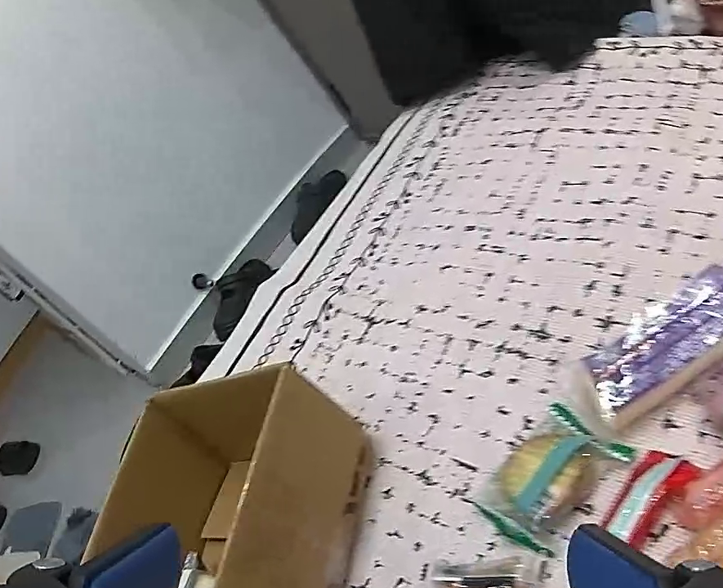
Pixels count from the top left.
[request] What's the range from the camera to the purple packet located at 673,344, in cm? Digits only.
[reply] 28.5
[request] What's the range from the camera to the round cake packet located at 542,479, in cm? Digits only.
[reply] 28.7
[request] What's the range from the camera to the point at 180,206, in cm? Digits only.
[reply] 145.1
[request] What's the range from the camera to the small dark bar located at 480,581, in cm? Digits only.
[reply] 26.8
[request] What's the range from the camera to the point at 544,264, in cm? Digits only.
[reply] 41.6
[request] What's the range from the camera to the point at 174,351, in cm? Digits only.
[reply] 146.7
